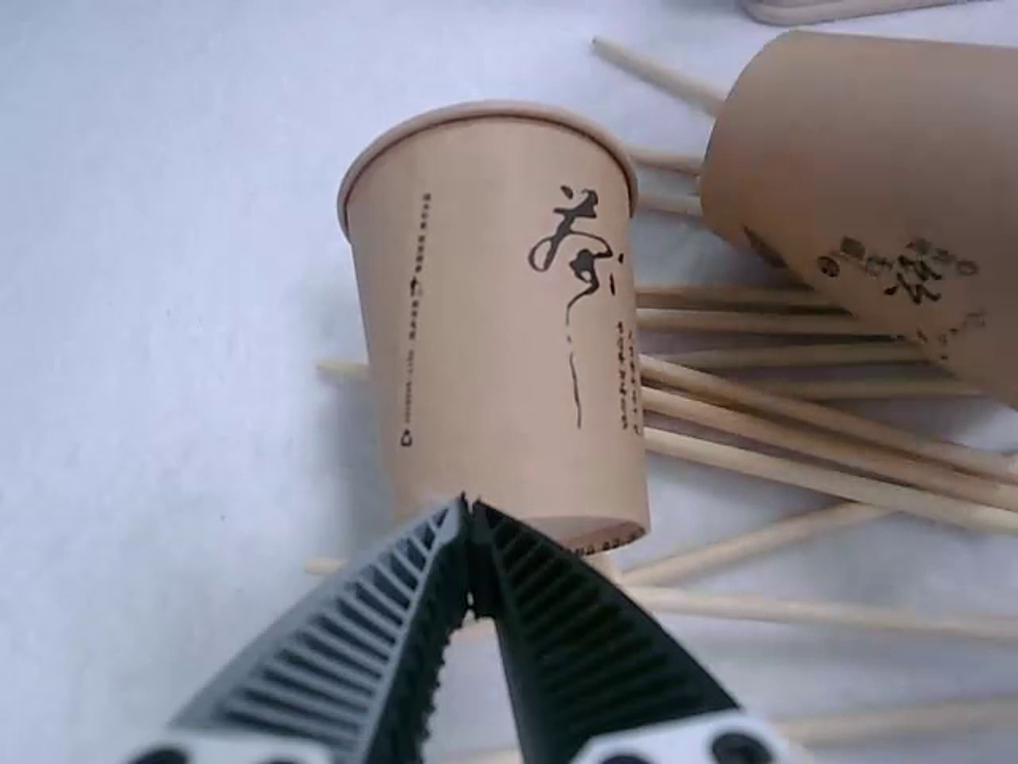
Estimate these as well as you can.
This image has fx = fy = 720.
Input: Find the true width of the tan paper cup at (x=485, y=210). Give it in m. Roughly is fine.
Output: 0.05
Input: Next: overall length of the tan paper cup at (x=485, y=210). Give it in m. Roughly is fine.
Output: 0.07
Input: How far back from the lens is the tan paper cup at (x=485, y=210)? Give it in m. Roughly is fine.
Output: 0.13
